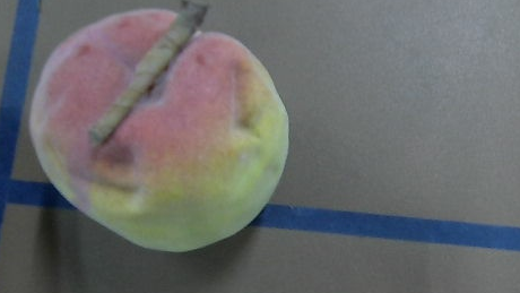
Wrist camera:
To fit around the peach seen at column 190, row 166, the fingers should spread 8 cm.
